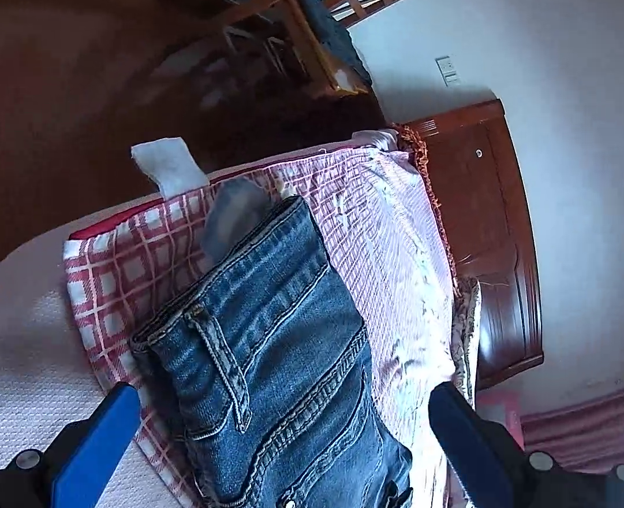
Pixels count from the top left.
- What distance is the pink checked cover at (144, 259) from the camera at?
- 11.9 centimetres
- what is distance of the spot at pixel (570, 323) to the camera
- 198.8 centimetres
- Which one is farther, camera-wise: the spot at pixel (477, 230) or the spot at pixel (238, 48)?
- the spot at pixel (477, 230)
